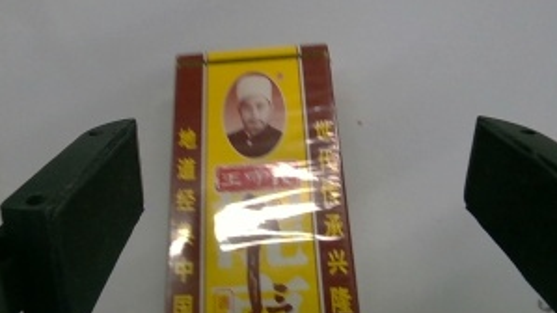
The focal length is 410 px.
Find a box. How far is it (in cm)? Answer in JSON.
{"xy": [261, 284], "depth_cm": 12.3}
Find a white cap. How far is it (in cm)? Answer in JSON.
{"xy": [254, 84], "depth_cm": 15.0}
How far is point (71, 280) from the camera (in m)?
0.067
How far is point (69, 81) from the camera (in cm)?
18.5
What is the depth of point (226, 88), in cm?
15.0
